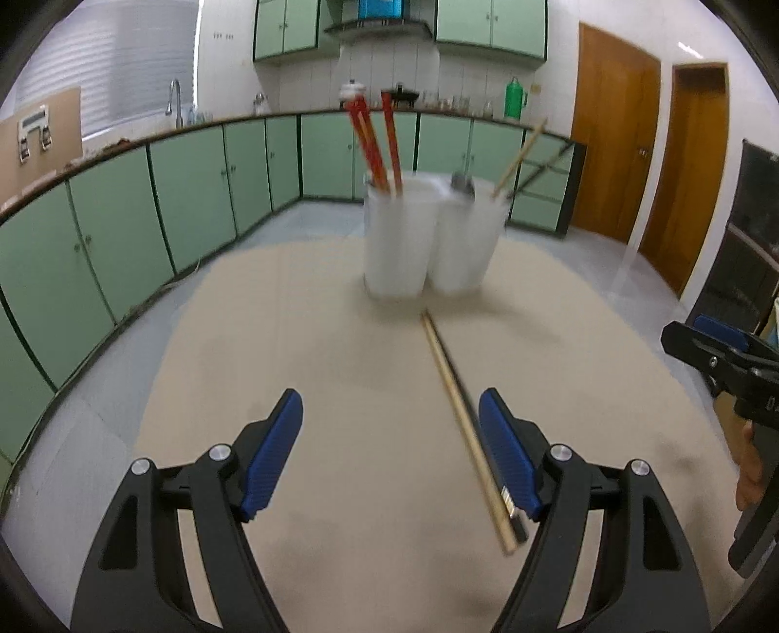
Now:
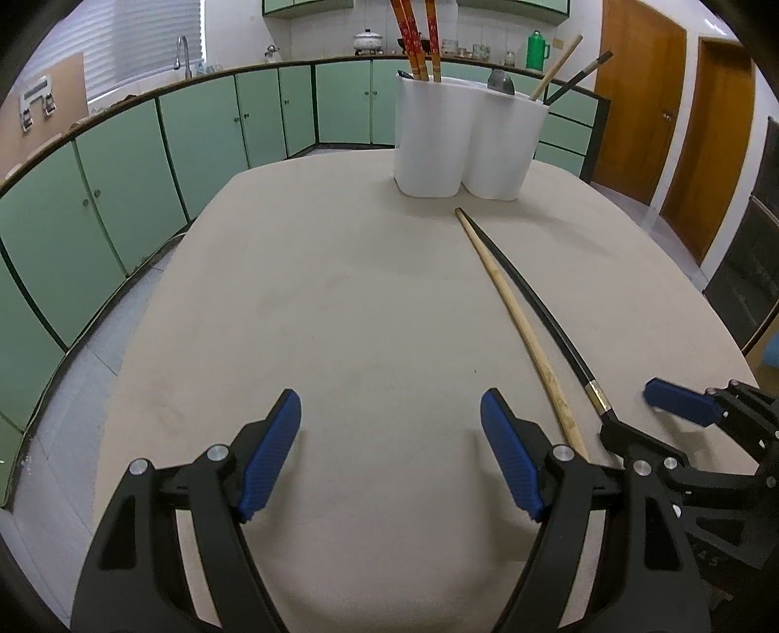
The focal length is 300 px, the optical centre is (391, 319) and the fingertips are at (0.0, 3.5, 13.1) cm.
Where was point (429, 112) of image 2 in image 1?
[392, 225]
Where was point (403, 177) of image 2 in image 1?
[371, 278]
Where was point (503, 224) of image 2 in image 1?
[463, 326]
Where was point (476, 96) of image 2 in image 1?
[437, 207]
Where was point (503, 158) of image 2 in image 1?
[465, 258]
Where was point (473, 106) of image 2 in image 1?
[434, 217]
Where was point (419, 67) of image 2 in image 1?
[382, 183]
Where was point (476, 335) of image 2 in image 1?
[429, 448]
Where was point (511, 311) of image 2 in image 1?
[460, 424]
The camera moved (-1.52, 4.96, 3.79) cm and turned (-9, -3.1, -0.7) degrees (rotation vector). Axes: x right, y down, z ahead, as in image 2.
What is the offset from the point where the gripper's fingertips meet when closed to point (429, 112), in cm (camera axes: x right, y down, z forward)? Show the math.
Match in image 1: (392, 225)
Lens distortion: too large to triangulate
Depth by eye ≈ 20.9 cm
Right of the camera ≈ 3.2 cm
Down from the camera ≈ -17.6 cm
Offset = (right, down, depth) − fingertips = (3.2, -17.6, 20.9) − (0.0, 3.5, 13.1) = (3.2, -21.1, 7.8) cm
Is that point where the fingertips would close? no
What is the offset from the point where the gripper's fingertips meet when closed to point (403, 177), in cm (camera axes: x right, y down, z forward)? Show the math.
Match in image 1: (371, 278)
Lens distortion: too large to triangulate
Depth by eye ≈ 27.4 cm
Right of the camera ≈ 1.2 cm
Down from the camera ≈ -14.1 cm
Offset = (right, down, depth) − fingertips = (1.2, -14.1, 27.4) − (0.0, 3.5, 13.1) = (1.2, -17.6, 14.3) cm
Is that point where the fingertips would close? no
